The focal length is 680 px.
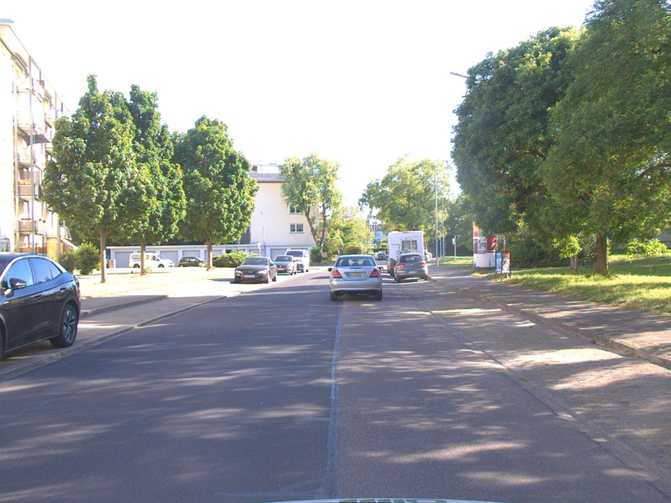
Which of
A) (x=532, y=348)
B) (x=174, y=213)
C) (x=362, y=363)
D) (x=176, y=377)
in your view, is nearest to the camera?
(x=176, y=377)

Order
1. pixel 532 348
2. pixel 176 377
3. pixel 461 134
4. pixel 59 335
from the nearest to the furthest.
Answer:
pixel 176 377 < pixel 532 348 < pixel 59 335 < pixel 461 134

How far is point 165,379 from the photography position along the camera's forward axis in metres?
8.66

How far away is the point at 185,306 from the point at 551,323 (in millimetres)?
12168

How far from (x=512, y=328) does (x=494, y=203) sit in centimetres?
1000

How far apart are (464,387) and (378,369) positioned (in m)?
1.52

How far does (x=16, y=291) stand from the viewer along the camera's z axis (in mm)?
10180

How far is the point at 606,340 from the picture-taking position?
36.0 ft

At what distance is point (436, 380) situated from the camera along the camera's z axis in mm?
8298

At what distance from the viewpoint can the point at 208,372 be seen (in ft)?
30.1

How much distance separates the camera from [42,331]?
430 inches

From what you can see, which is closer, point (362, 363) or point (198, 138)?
point (362, 363)

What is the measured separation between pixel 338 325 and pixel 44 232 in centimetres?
5037

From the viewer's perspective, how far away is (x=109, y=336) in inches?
547

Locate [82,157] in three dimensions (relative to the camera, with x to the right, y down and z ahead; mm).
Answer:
(-11275, -3986, 30608)

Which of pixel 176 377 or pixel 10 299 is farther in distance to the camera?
pixel 10 299

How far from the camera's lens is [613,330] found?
11.5m

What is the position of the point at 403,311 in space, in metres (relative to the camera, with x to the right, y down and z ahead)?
(1.81, 1.52, 17.95)

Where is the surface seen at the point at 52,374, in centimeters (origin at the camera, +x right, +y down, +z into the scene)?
(-395, 163, 959)

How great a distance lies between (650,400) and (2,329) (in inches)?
335

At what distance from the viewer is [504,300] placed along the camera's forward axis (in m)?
18.6

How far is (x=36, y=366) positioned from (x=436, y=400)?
21.4 feet

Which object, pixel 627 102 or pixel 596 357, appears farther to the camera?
pixel 627 102
